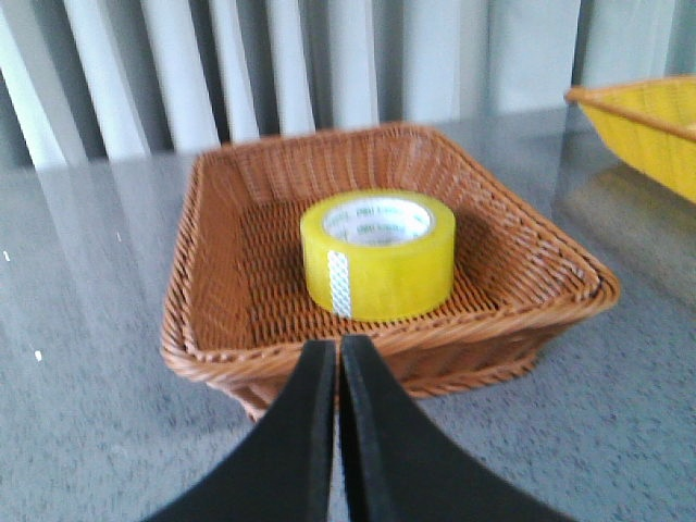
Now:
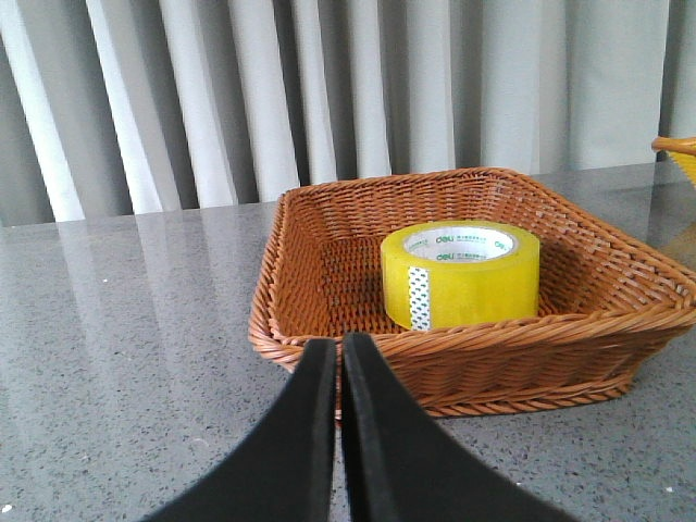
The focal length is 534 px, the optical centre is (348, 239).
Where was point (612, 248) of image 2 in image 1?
[522, 224]
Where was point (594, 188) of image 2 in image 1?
[511, 134]
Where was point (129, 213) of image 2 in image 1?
[29, 166]
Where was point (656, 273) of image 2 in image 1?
[560, 255]
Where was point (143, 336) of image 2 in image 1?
[53, 327]
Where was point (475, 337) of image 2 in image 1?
[393, 342]
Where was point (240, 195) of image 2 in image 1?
[152, 140]
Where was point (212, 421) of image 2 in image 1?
[131, 425]
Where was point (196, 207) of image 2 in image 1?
[103, 155]
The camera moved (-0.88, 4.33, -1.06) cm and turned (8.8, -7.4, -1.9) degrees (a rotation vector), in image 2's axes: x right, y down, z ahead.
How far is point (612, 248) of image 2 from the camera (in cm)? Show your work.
Match in image 1: (522, 224)
Lens distortion: small
Without the rotation = (522, 224) rotated by (-8.8, 7.4, 1.9) degrees = (603, 315)
Disparity in y = 315 − 248 = 67 px
Pixels from centre = 315 − 239 = 76 px
Depth = (focal length × move down − pixels from centre × move ahead) ÷ disparity = (534 × 4.33 − 76 × (-1.06)) ÷ 67 = (2312.22 − (-80.56)) ÷ 67 = 2392.78 ÷ 67 = 35.7 cm
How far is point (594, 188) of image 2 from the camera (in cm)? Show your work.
Match in image 1: (511, 134)
Lens distortion: small
Without the rotation = (511, 134) rotated by (-8.8, 7.4, 1.9) degrees = (589, 221)
Disparity in y = 221 − 188 = 33 px
Pixels from centre = 221 − 239 = -18 px
Depth = (focal length × move down − pixels from centre × move ahead) ÷ disparity = (534 × 4.33 − (-18) × (-1.06)) ÷ 33 = (2312.22 − 19.08) ÷ 33 = 2293.14 ÷ 33 = 69.5 cm
